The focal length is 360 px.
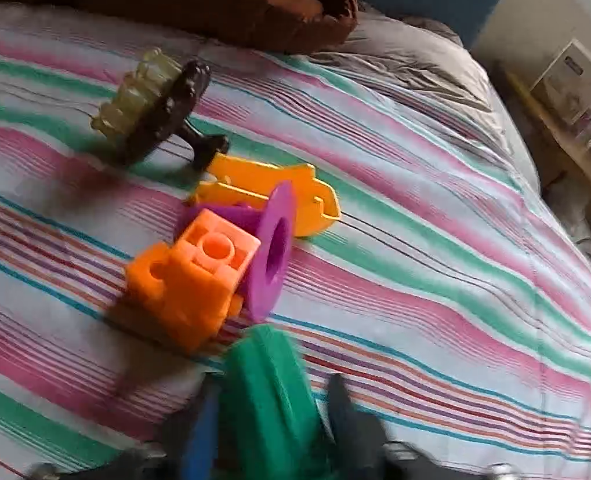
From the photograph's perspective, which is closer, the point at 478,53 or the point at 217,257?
the point at 217,257

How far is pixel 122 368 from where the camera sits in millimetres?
116

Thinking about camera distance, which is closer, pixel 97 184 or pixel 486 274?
pixel 97 184

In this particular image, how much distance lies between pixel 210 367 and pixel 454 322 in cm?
14.2

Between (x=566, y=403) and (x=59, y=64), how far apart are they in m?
0.462

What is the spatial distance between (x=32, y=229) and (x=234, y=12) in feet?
0.743

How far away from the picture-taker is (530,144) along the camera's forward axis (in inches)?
25.72

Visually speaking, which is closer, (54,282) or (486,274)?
(54,282)

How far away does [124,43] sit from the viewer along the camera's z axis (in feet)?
0.764

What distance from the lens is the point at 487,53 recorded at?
0.901 m

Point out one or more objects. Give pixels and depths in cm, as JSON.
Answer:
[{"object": "green cone", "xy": [267, 406], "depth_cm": 9.9}]

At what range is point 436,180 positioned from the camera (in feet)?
0.885

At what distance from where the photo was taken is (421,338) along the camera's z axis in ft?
0.579

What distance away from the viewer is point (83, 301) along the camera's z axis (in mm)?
123

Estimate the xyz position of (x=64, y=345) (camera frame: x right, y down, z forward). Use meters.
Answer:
(-0.088, 0.038, 0.110)

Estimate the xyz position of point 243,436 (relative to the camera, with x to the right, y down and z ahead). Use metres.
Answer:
(-0.016, 0.060, 0.098)

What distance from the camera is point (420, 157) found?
0.279 m

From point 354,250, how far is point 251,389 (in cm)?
11.0
